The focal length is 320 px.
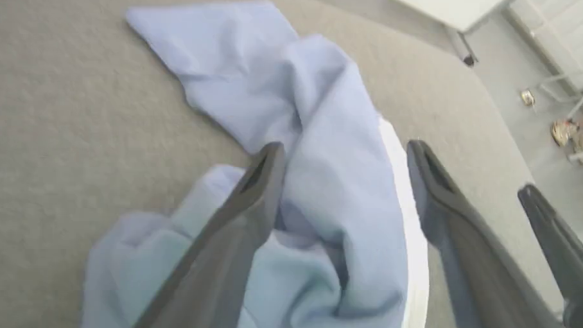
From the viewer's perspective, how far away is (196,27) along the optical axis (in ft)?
0.765

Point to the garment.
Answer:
(310, 103)

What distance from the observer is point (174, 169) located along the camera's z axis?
191 millimetres

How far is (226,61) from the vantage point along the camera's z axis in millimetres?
234

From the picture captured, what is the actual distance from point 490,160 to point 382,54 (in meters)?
0.242

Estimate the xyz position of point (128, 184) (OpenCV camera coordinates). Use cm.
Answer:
(-8.4, 1.0, 17.6)

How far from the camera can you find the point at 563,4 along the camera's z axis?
2.021 meters

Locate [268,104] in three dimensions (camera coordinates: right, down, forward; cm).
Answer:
(-1.7, -4.4, 23.0)

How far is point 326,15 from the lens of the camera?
35.8cm

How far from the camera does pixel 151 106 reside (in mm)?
198

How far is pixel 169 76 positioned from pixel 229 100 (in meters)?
0.040

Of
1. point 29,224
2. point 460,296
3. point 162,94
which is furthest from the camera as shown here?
point 162,94

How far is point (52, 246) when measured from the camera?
15.2 cm

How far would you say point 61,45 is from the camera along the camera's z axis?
184 mm

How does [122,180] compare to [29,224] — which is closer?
[29,224]

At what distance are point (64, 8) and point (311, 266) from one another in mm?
208

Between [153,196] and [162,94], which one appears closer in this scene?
[153,196]

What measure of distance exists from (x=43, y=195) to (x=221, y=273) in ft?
0.427
